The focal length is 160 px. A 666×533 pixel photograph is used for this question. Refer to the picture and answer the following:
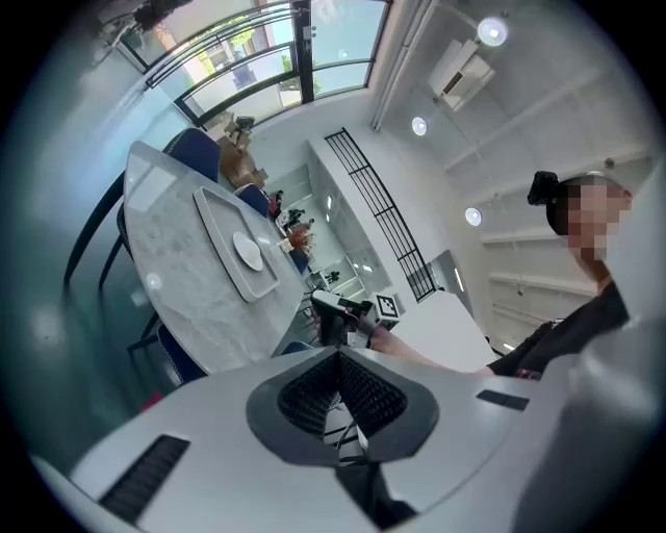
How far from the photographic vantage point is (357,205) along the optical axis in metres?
4.227

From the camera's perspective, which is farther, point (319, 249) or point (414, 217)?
point (319, 249)

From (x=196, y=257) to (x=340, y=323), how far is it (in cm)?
34.6

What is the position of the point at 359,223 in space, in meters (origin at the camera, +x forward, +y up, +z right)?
(4.302, 1.231, 0.674)

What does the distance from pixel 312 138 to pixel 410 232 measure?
4034 millimetres

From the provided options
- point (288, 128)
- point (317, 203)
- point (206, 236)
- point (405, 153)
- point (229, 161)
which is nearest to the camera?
point (206, 236)

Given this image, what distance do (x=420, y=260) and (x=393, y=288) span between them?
121.8 cm

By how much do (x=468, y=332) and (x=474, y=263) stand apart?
294.7 cm

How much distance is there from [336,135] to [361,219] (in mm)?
2798

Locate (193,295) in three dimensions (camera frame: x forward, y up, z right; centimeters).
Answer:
(22.9, -5.2, -26.3)

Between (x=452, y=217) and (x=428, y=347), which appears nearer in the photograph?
(x=428, y=347)

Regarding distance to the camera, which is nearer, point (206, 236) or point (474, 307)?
point (206, 236)

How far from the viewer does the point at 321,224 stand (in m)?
5.717

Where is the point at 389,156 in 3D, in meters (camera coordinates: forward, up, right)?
(4.127, 3.410, 1.669)

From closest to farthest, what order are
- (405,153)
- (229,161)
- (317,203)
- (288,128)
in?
(229,161)
(288,128)
(405,153)
(317,203)

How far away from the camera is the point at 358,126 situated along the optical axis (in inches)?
157.75

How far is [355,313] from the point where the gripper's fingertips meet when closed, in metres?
0.194

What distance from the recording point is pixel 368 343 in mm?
291

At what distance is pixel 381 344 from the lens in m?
0.290

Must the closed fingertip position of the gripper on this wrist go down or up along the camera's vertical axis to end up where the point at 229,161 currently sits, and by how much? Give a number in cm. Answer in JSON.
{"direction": "up", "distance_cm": 231.5}

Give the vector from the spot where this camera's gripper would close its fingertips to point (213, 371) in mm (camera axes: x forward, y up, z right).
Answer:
(75, -113, -201)

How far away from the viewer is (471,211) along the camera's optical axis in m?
2.994

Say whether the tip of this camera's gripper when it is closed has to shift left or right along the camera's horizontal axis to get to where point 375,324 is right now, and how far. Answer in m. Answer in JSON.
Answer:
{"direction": "right", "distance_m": 0.069}

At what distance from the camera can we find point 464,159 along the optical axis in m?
3.132

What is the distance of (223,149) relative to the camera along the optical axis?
87.51 inches

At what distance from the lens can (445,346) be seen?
8.456 feet

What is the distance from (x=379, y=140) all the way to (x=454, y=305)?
5.284 metres
